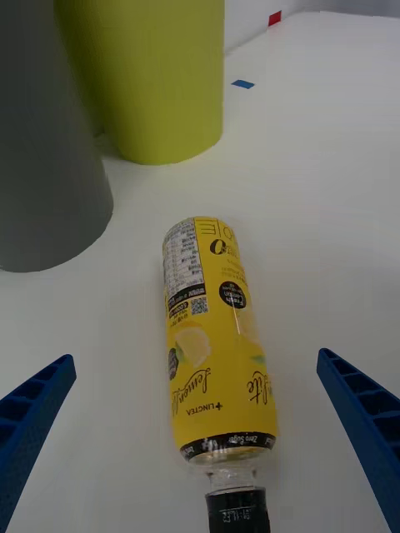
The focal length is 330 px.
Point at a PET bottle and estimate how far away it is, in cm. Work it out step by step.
Position in the image: (213, 331)
Edge pixels: (169, 380), (266, 372)
Size in pixels = √((266 - 169)² + (380 - 372)²) = 97 px
Actual size ≈ 5.9 cm
Distance = focal length × actual size / size in pixels = 330 × 5.9 / 97 = 20.1 cm
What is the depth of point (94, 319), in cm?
28.5
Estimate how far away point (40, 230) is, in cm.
29.7
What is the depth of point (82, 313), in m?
0.292
